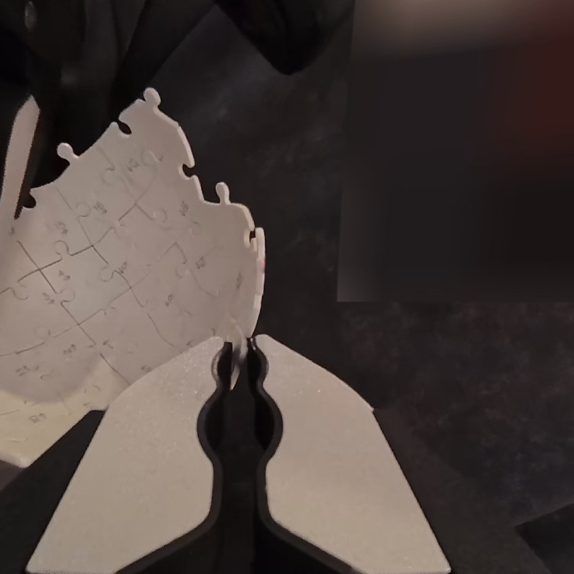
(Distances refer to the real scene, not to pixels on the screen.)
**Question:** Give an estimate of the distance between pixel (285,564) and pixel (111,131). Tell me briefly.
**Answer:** Best guess: 16.3 centimeters.

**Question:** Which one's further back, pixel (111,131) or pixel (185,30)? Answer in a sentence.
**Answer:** Pixel (185,30) sits farther back.

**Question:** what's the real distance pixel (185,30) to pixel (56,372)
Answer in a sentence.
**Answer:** It's about 24.2 centimeters.

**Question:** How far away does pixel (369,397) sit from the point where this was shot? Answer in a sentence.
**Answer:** It's roughly 24.5 centimeters from the lens.

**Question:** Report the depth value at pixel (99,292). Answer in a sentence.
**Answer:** I'd estimate 17.7 centimeters.

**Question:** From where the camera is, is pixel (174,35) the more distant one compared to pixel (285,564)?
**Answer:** yes

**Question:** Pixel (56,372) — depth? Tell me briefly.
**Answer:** Looks like 15.8 centimeters.

